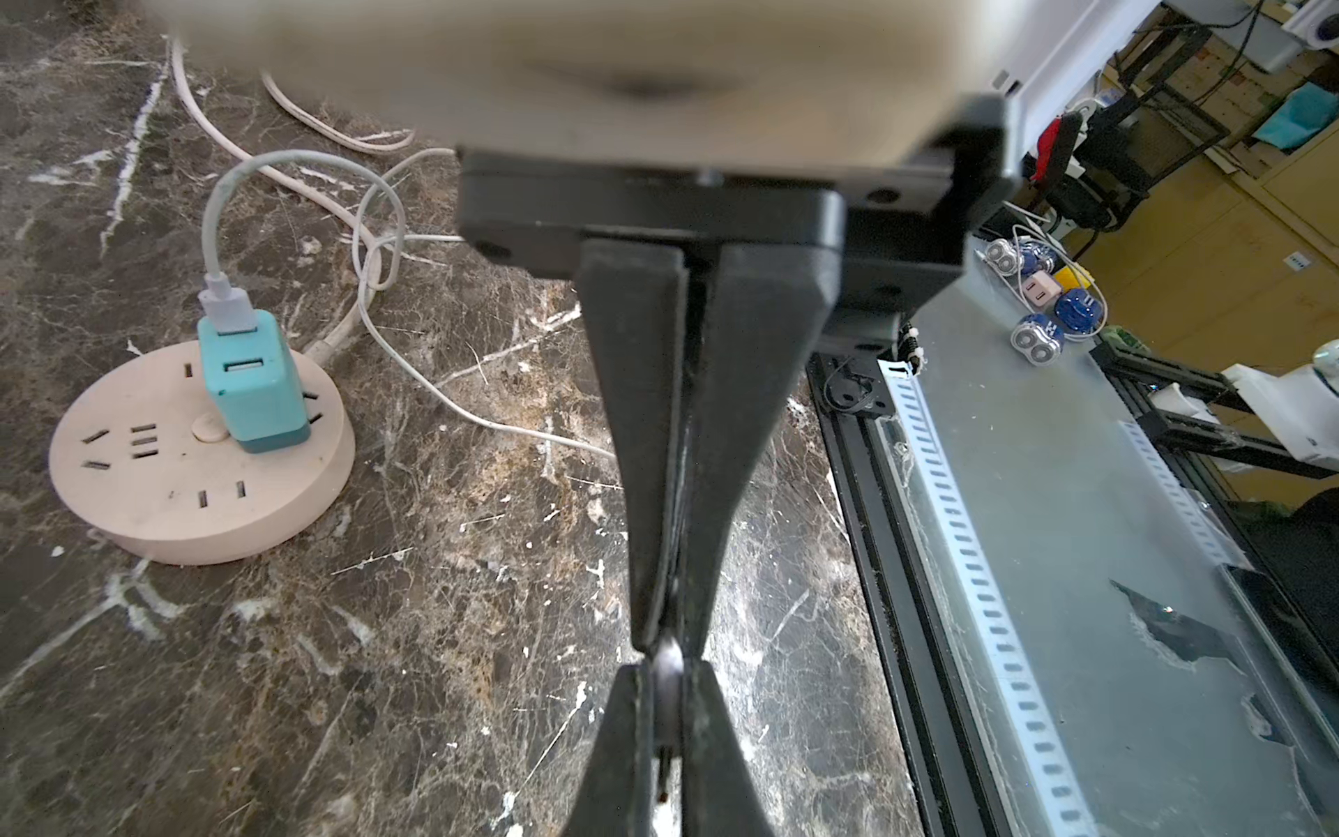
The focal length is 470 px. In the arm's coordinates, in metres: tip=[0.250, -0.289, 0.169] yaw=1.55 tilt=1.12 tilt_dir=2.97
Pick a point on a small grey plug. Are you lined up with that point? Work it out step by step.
Small grey plug: pixel (667, 677)
Where the gripper would land if it went straight down: (664, 681)
Gap right in the picture: about -0.001 m
Gap up in the picture: about 0.000 m
Picture right, in the arm's axes = (cos(yaw), sin(yaw)) = (cos(1.55), sin(1.55)) = (0.021, 1.000)
Picture up, in the arm's axes = (-sin(yaw), cos(yaw)) = (-1.000, 0.021)
Move = gap right * picture right + gap up * picture up = -0.001 * (0.021, 1.000) + 0.000 * (-1.000, 0.021) = (0.000, -0.001) m
Goal = tip + move = (0.250, -0.289) + (0.000, -0.001) = (0.250, -0.290) m
Distance to move = sqrt(0.000^2 + (-0.001)^2) = 0.001 m
Lined up (within 0.02 m)? 0.001 < 0.02, so yes
